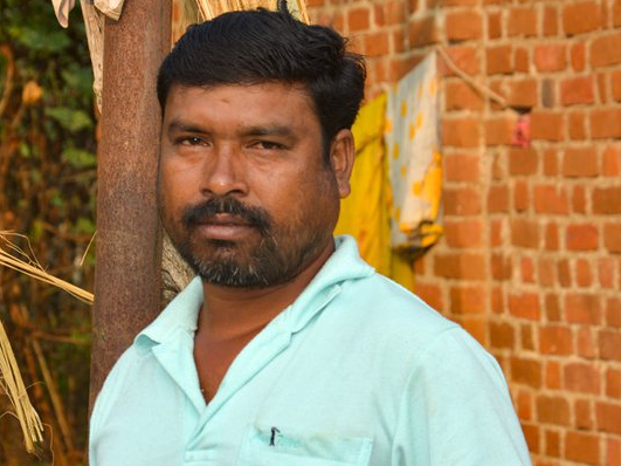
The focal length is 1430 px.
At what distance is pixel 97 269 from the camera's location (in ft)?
7.84

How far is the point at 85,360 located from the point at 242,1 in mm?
4772

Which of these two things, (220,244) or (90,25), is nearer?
(220,244)

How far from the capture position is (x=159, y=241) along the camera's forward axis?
2.40m

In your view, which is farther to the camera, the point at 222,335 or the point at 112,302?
the point at 112,302

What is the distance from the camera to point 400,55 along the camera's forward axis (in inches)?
203

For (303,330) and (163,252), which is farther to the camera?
(163,252)

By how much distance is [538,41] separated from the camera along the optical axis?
4.62 metres

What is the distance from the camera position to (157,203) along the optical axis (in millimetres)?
2356

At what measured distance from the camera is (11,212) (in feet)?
21.9

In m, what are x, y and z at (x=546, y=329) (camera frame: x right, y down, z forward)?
(0.76, 0.31, 4.60)

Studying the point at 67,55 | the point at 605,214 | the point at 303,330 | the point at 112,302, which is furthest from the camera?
the point at 67,55

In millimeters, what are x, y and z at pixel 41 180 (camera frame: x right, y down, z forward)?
(-1271, -246, 6707)

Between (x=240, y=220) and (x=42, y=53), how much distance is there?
4928mm

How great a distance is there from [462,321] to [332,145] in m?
2.94

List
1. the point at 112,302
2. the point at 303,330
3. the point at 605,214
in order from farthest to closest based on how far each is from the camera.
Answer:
1. the point at 605,214
2. the point at 112,302
3. the point at 303,330

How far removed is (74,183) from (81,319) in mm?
692

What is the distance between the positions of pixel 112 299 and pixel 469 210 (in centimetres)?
260

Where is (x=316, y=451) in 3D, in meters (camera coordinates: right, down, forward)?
(0.01, 0.26, 1.69)

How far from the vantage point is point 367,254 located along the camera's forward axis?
5.18m

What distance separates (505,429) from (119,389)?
2.15ft

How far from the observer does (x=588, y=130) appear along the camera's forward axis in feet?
14.6

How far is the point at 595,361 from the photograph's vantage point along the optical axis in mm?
4448
